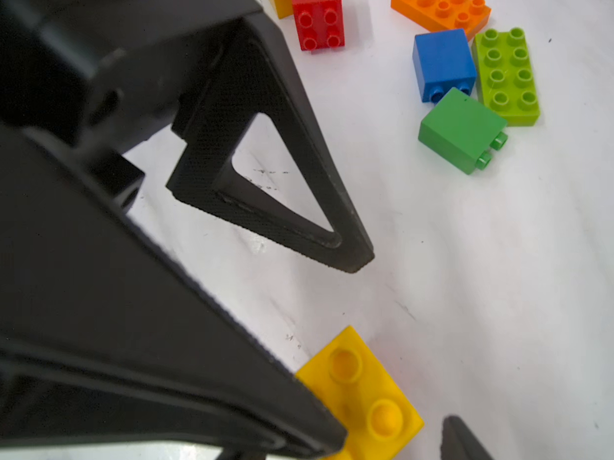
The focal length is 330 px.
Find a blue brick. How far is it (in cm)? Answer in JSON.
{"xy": [444, 65], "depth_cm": 20.3}
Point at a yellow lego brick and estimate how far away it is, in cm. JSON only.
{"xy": [348, 379], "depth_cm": 8.7}
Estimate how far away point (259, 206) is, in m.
0.128
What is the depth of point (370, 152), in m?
0.205
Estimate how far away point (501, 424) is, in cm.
15.3
